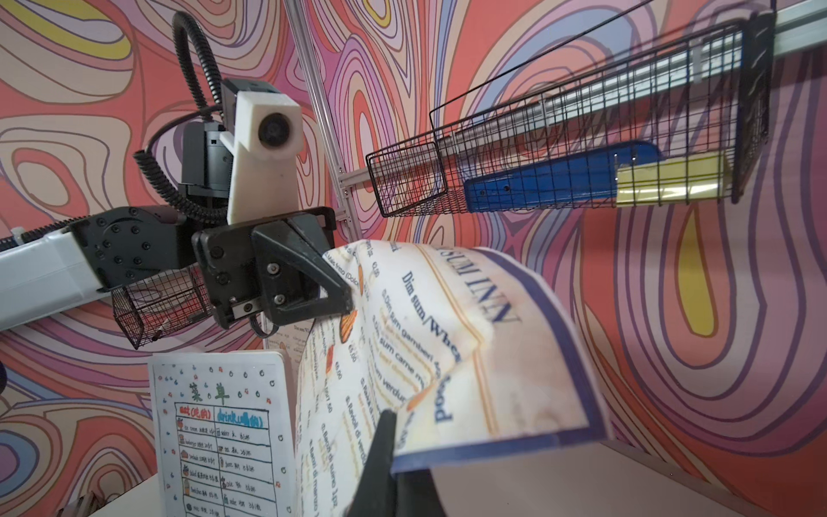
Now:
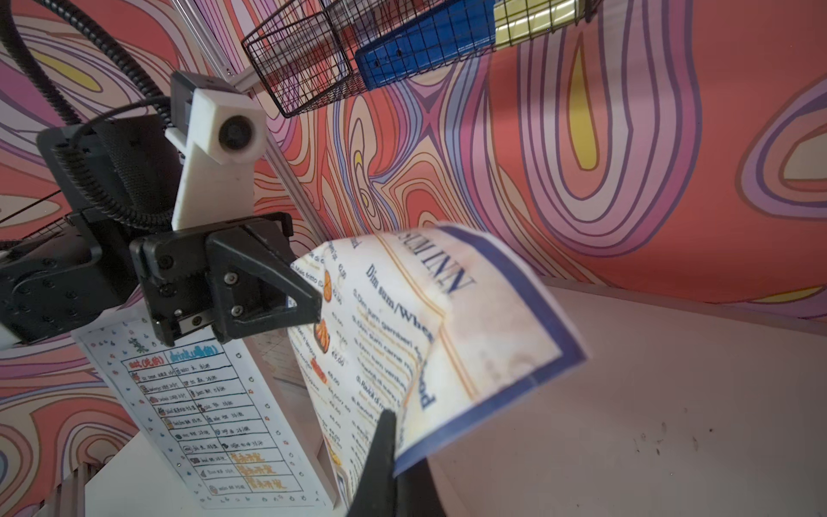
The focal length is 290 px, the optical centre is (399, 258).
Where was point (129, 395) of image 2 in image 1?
[166, 440]
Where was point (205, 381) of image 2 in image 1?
[238, 454]
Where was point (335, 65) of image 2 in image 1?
[433, 182]
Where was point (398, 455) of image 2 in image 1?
on the gripper
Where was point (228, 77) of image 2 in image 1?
[339, 173]
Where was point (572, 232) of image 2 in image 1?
[676, 402]
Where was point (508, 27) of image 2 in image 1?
[634, 191]
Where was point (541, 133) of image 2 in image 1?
[640, 281]
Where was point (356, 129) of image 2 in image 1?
[437, 233]
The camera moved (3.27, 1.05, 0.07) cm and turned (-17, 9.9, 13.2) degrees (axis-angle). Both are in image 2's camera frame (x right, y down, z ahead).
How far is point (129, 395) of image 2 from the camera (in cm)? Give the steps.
Same point in image 1: (166, 440)
Lens distortion: small, but non-square pixels can throw off triangulation
Estimated depth ~ 36.4 cm
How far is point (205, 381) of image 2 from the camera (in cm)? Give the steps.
Same point in image 1: (238, 454)
Lens distortion: small, but non-square pixels can throw off triangulation
Estimated depth ~ 33.0 cm
